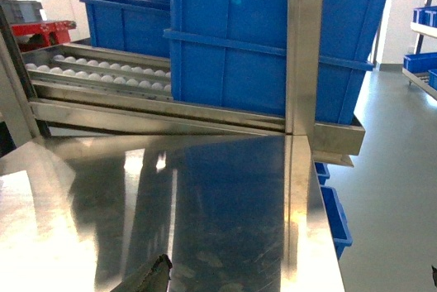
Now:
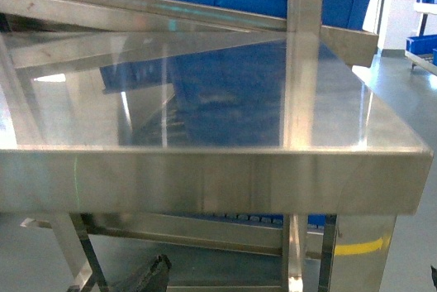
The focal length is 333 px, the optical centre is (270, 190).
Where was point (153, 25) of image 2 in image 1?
[170, 127]
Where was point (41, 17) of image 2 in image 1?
[76, 124]
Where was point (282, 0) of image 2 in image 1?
[282, 99]
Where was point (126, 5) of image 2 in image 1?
[146, 109]
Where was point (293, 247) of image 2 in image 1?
out of view
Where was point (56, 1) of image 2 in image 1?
[88, 111]
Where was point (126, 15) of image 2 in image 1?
[147, 120]
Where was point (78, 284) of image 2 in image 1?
out of view
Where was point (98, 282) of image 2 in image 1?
out of view
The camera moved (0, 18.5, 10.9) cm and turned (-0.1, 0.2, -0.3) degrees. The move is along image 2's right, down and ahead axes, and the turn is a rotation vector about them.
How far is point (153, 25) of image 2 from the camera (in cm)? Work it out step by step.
In image 1: (170, 127)
Lens distortion: small
Without the rotation = (170, 127) rotated by (0.1, -0.2, 0.3) degrees = (169, 126)
Shift in y = 126 − 25 = 101 px
Pixels from centre = 126 − 190 = -64 px
Depth = (focal length × move down − pixels from centre × move ahead) ÷ shift = (333 × 18.5 − (-64) × 10.9) ÷ 101 = (6160.5 − (-697.6)) ÷ 101 = 6858.1 ÷ 101 = 67.9 cm
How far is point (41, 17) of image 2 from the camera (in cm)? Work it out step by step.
In image 1: (76, 124)
Lens distortion: small
Without the rotation = (76, 124) rotated by (0.1, -0.2, 0.3) degrees = (75, 122)
Shift in y = 122 − 17 = 105 px
Pixels from centre = 122 − 190 = -68 px
Depth = (focal length × move down − pixels from centre × move ahead) ÷ shift = (333 × 18.5 − (-68) × 10.9) ÷ 105 = (6160.5 − (-741.2)) ÷ 105 = 6901.7 ÷ 105 = 65.7 cm
